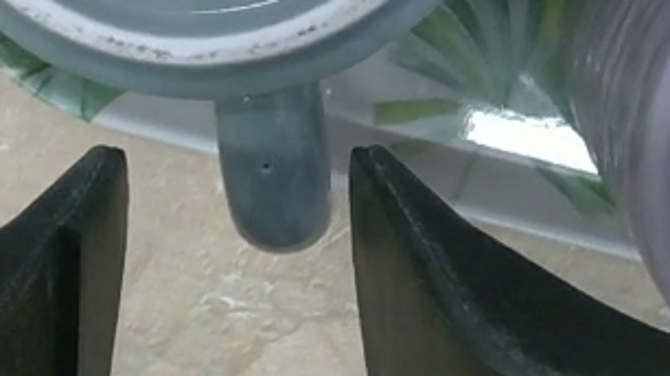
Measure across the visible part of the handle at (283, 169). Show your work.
Real span ≈ 1.8 cm
Opposite edges: (224, 177), (328, 164)
Span in pixels = √((328 - 224)² + (177 - 164)²) = 105 px
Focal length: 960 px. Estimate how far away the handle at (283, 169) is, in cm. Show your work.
Depth = focal length · real span / span in pixels = 960 · 1.8 / 105 = 16.5 cm
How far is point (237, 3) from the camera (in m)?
0.139
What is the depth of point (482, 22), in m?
0.222
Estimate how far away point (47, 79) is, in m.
0.219
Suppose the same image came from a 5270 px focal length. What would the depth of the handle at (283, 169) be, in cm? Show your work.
Depth = focal length · real span / span in pixels = 5270 · 1.8 / 105 = 90.3 cm
